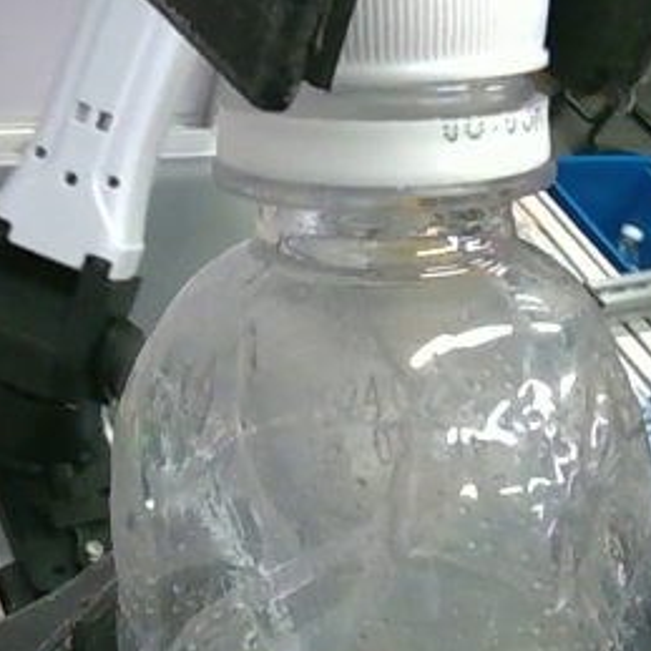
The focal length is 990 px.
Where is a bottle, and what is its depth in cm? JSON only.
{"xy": [393, 599], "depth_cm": 8.7}
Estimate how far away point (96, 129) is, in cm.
43.2
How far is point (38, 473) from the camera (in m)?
0.532
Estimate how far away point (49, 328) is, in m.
0.445
